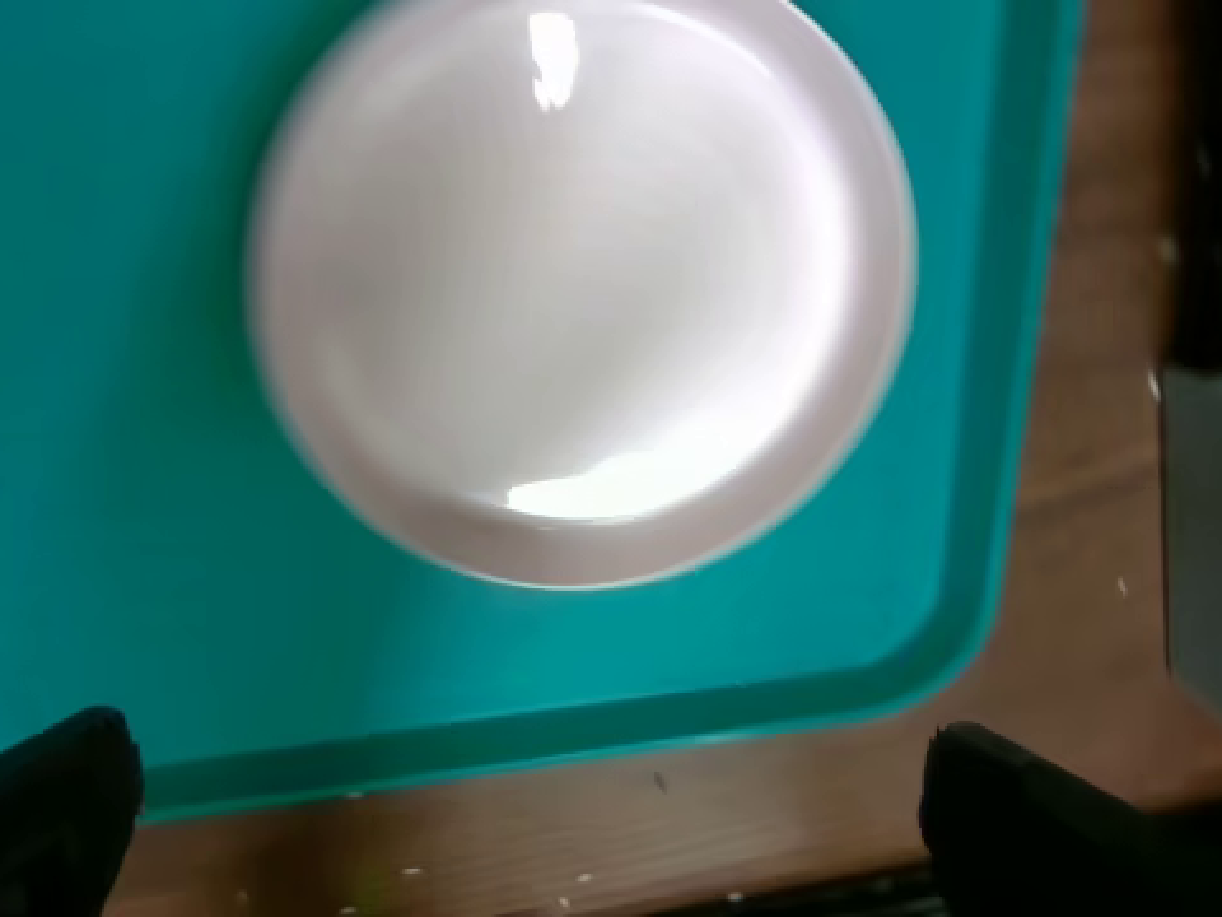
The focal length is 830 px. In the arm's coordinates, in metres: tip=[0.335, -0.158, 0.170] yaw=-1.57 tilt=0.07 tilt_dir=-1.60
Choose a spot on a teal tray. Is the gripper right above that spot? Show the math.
Teal tray: at (21, 383)
Spot straight below the gripper: (495, 322)
Gap right in the image ≈ -0.144 m
Gap up in the image ≈ -0.019 m
Image right, in the arm's axes = (cos(yaw), sin(yaw)) = (cos(-1.57), sin(-1.57)) = (0.001, -1.000)
Image up, in the arm's axes = (-sin(yaw), cos(yaw)) = (1.000, 0.001)
Move = gap right × image right + gap up × image up = -0.144 × (0.001, -1.000) + (-0.019) × (1.000, 0.001) = (-0.019, 0.144) m
New position = tip + move = (0.335, -0.158) + (-0.019, 0.144) = (0.316, -0.014) m
Distance to move = √((-0.019)² + 0.144²) = 0.145 m
Lined up (within 0.02 m)? 0.145 ≥ 0.02, so no
